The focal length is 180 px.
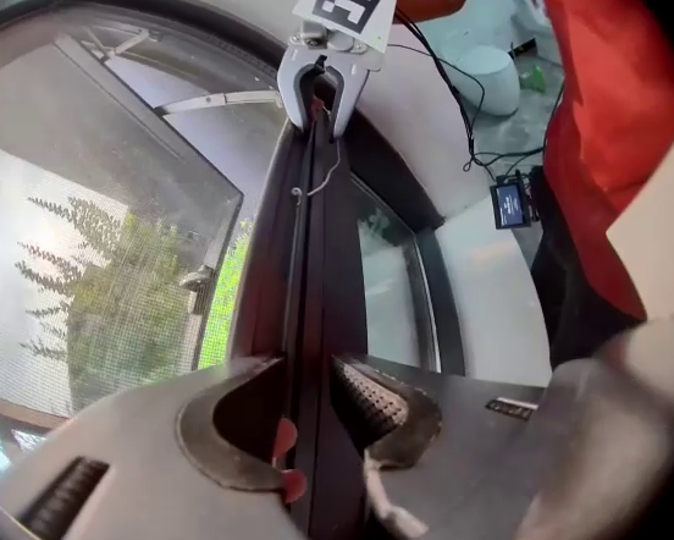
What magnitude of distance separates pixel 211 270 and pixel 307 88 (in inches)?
16.48

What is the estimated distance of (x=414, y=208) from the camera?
652mm

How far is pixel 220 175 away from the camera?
1.463 ft

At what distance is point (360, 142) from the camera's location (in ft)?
1.418

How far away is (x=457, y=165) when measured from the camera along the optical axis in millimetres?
511

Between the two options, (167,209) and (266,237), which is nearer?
(266,237)

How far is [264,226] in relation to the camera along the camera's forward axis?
116 millimetres

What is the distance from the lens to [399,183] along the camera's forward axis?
1.837 ft

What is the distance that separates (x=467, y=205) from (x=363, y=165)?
0.485 m

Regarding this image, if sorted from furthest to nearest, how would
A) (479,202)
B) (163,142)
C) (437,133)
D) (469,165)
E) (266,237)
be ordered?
(479,202), (469,165), (437,133), (163,142), (266,237)

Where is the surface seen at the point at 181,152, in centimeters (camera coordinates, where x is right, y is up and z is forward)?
(-39.8, 30.8, 32.9)

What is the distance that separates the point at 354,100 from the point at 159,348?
0.485 m

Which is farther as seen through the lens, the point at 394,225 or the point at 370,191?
the point at 394,225

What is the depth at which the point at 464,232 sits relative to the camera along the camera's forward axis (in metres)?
0.667

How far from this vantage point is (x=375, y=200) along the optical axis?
60.8cm

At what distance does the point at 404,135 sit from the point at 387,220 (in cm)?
31.8

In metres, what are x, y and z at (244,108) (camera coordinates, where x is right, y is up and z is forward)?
(-0.202, 0.374, 0.306)
